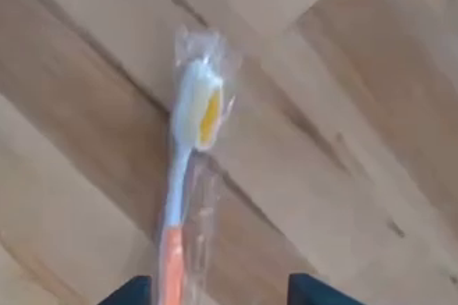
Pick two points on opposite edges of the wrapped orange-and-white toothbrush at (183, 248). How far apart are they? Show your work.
Actual span: about 2.2 cm
Edge pixels: (157, 245), (209, 251)
Span in the image = sqrt((209 - 157)^2 + (251 - 245)^2) = 52 px
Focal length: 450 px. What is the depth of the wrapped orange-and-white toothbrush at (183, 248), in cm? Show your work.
Depth = focal length * actual span / span in the image = 450 * 2.2 / 52 = 19.0 cm
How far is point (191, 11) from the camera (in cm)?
16.0
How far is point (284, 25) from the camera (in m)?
0.16
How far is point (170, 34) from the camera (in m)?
0.16
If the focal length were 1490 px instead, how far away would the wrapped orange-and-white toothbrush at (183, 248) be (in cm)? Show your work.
Depth = focal length * actual span / span in the image = 1490 * 2.2 / 52 = 63.0 cm
